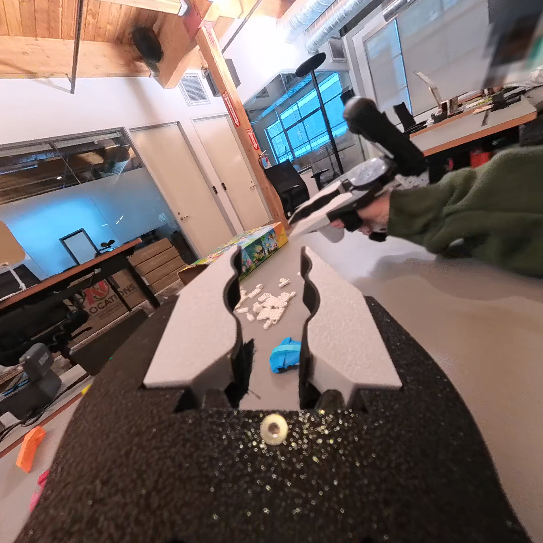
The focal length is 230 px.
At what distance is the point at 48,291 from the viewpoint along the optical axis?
134.4 centimetres

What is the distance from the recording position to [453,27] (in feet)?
14.586

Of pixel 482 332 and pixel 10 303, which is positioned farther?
pixel 10 303

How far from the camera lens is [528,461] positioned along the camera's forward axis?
115 mm

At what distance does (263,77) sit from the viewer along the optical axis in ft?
13.752

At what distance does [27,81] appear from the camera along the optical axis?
2.758m

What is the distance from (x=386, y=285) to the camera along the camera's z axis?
11.45 inches

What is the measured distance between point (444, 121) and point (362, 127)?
2.506 meters

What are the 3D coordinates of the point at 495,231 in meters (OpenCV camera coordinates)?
(0.217, -0.039, 0.221)

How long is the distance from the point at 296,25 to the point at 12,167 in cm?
461.2

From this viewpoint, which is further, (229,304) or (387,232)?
(387,232)

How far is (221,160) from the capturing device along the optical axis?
4.661 metres

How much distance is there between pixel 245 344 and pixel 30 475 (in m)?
0.271

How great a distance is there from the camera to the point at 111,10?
111.48 inches

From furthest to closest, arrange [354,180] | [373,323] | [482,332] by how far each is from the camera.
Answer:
[354,180] > [482,332] > [373,323]

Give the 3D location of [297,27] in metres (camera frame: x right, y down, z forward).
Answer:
(0.439, -4.050, 3.778)

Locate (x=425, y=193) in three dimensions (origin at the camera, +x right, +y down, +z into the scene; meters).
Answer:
(0.182, -0.092, 0.270)

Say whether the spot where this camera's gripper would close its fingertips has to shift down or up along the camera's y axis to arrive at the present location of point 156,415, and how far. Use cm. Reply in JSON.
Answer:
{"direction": "down", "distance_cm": 5.0}

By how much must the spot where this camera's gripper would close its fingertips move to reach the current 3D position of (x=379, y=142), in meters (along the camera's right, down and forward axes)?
(0.128, -0.137, 0.117)

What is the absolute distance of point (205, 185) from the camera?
4.412 m

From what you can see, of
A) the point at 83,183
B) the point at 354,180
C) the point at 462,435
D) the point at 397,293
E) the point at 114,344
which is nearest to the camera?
the point at 462,435

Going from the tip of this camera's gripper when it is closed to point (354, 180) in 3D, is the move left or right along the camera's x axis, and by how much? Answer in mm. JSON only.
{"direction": "right", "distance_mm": 114}

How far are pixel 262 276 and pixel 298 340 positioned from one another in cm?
25.1

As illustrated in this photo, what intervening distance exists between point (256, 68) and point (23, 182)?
13.313 feet

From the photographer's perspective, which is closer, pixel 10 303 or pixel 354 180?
pixel 354 180

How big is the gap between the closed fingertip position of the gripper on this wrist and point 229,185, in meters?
5.029

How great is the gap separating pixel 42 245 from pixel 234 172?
11.222 ft
